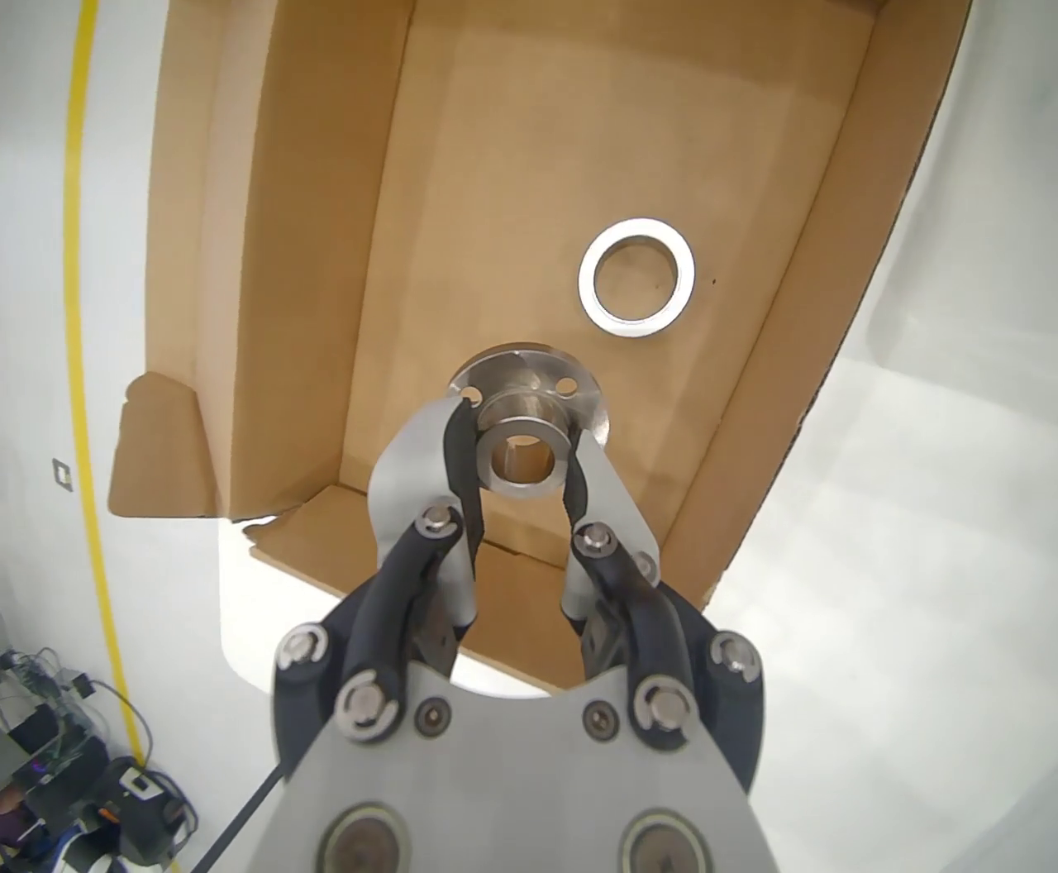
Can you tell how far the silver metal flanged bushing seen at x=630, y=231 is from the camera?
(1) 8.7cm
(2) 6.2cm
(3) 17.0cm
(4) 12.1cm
(3) 17.0cm
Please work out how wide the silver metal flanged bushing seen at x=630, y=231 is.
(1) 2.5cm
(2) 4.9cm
(2) 4.9cm
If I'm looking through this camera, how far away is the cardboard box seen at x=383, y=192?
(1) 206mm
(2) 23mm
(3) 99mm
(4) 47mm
(1) 206mm
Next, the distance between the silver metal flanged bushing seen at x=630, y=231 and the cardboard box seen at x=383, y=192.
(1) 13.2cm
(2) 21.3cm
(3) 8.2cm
(1) 13.2cm
